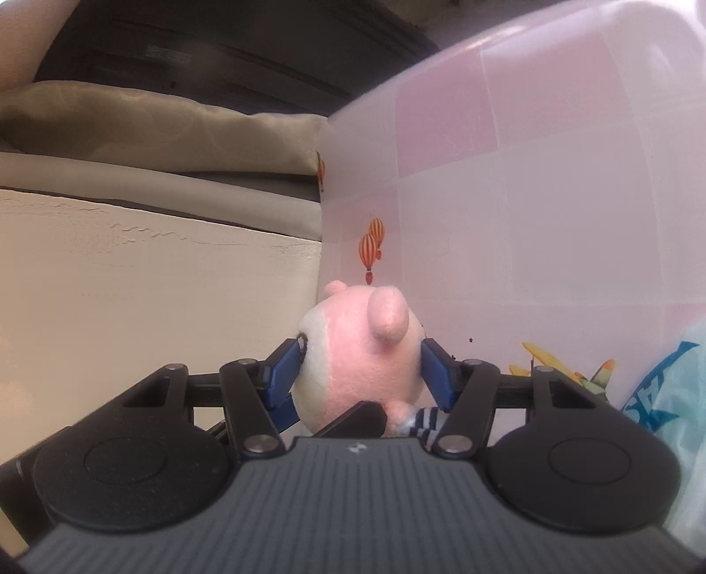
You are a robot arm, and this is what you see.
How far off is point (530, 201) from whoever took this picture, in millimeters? 188 millimeters from the camera.
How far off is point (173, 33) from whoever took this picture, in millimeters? 288 millimeters from the camera.
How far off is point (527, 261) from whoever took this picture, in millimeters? 189 millimeters from the camera.
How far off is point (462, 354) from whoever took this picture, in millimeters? 224 millimeters from the camera.
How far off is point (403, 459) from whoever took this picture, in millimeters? 54 millimeters from the camera.
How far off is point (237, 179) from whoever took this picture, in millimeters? 340 millimeters from the camera.
